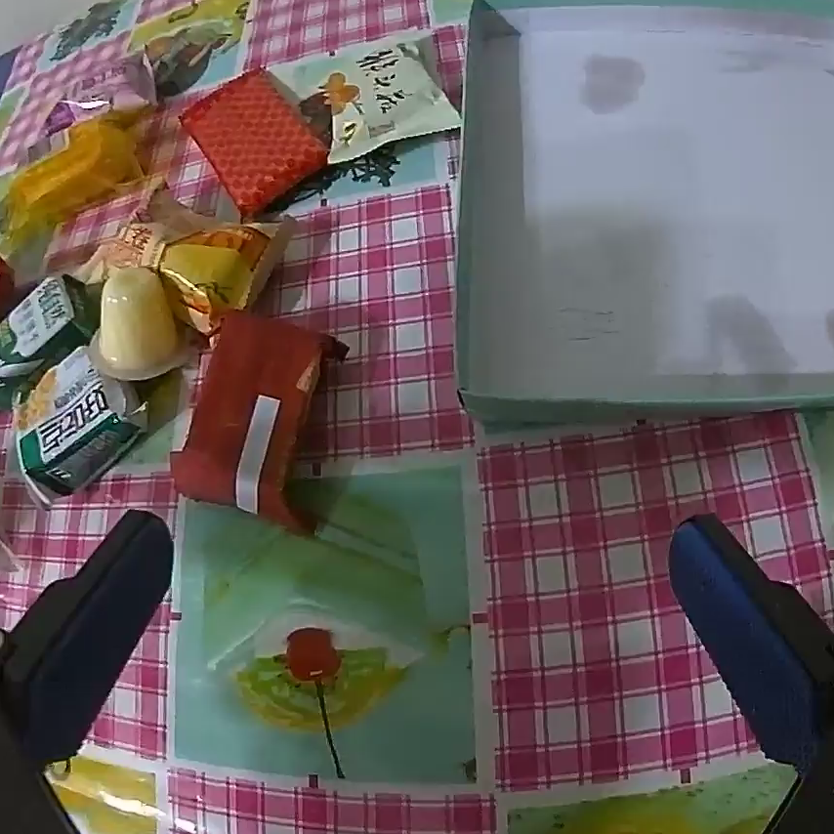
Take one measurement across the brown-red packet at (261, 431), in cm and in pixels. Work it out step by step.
Actual size ≈ 7.0 cm
Opposite edges: (238, 506), (296, 325)
Apparent size = √((296 - 238)² + (506 - 325)²) = 190 px
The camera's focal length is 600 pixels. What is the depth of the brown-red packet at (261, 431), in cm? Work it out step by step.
Depth = focal length · actual size / apparent size = 600 · 7.0 / 190 = 22.1 cm
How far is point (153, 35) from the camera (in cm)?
39.6
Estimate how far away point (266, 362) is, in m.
0.216
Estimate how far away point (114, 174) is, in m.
0.308
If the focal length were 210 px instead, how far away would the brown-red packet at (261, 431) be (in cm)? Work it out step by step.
Depth = focal length · actual size / apparent size = 210 · 7.0 / 190 = 7.7 cm
